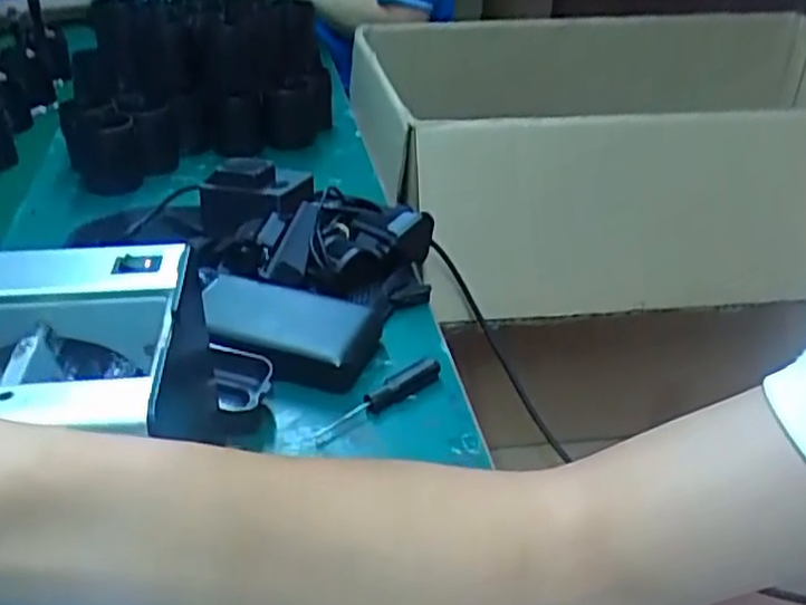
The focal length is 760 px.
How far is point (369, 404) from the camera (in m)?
0.491
